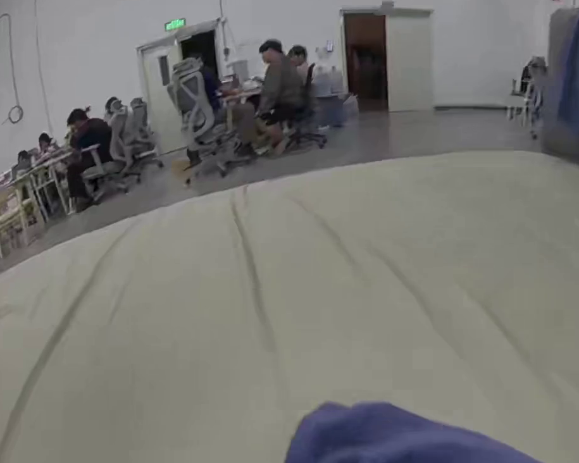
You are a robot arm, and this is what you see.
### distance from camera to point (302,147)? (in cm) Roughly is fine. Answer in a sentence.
Relative to the camera, point (302,147) sits at a depth of 417 centimetres.

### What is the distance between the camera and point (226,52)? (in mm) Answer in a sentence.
The camera is separated from point (226,52) by 6049 millimetres.

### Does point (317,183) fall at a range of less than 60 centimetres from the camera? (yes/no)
no

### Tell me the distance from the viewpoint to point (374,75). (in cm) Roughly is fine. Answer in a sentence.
The estimated depth of point (374,75) from the camera is 662 centimetres.

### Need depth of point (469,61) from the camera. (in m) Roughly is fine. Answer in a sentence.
Measured from the camera, point (469,61) is 6.31 metres away.

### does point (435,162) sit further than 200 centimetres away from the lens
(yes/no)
no

